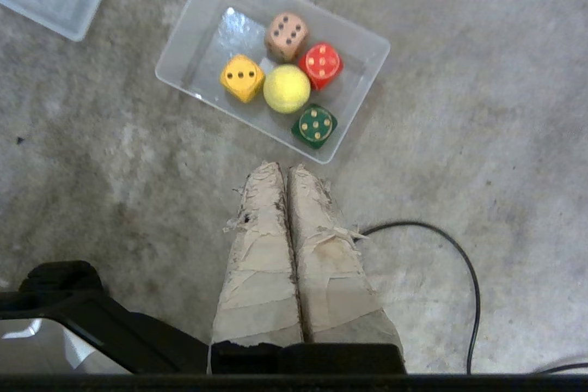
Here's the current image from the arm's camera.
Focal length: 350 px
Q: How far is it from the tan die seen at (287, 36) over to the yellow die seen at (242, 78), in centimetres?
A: approx. 8.3 cm
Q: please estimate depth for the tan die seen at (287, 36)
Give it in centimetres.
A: approx. 47.1 cm
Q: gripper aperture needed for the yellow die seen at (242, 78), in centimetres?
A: approx. 5.5 cm
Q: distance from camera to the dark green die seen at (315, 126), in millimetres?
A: approx. 474 mm
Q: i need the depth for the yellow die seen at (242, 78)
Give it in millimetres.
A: approx. 477 mm
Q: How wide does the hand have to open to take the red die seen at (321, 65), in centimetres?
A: approx. 5.0 cm
